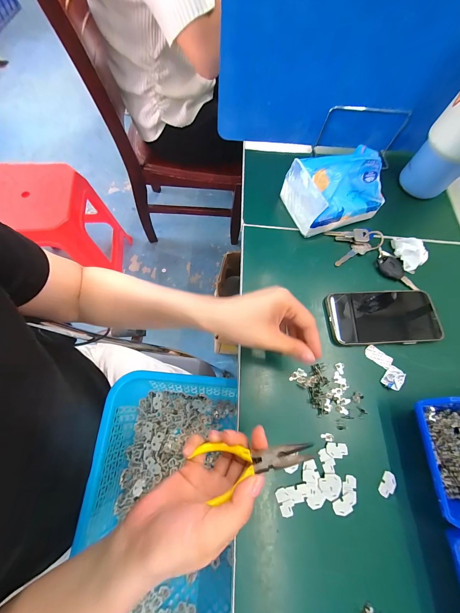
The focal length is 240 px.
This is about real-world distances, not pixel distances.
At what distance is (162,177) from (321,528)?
3.229ft

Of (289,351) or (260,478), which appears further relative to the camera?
(289,351)

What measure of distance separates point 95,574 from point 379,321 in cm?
41.2

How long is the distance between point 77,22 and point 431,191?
0.924 metres

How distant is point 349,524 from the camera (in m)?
0.262

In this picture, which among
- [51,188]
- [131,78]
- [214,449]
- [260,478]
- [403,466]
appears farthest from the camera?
[51,188]

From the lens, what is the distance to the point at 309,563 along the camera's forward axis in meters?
0.247

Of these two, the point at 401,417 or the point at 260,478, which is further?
the point at 401,417

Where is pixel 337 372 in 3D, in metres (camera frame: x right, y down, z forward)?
(0.145, 0.089, 0.322)

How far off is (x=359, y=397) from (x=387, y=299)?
155 mm

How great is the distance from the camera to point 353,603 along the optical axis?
23.9 cm

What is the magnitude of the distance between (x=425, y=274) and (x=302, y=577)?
44.0 cm

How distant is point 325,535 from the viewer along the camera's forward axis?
25.6 cm

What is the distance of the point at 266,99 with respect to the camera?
0.444m

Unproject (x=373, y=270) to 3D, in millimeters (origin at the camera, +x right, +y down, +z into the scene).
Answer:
(232, -59, 388)

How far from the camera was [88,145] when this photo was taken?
1.502 meters

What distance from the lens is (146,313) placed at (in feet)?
1.001

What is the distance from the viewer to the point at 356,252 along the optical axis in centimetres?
39.5

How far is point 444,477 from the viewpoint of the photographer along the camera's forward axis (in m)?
0.272

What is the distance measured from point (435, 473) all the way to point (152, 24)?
2.994ft

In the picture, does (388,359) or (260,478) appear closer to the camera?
(260,478)

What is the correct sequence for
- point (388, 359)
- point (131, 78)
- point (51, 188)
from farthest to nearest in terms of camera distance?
point (51, 188) > point (131, 78) > point (388, 359)

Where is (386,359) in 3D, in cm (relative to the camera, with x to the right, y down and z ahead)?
(21.8, 7.4, 33.4)
